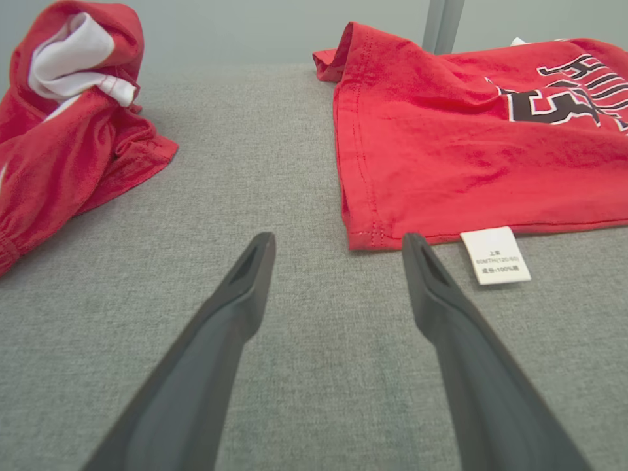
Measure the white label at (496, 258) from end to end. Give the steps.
Actual span ~ 2.9 cm
Edges: (486, 230), (505, 282)
Apparent span = sqrt((505 - 486)**2 + (282 - 230)**2) = 55 px
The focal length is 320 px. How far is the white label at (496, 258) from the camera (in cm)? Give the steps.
Distance from the camera = focal length * actual span / apparent span = 320 * 2.9 / 55 = 16.9 cm
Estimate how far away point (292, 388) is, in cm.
12.6
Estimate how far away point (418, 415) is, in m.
0.122
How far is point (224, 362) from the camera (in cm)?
7.0
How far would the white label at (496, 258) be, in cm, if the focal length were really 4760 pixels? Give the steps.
Distance from the camera = focal length * actual span / apparent span = 4760 * 2.9 / 55 = 251.0 cm
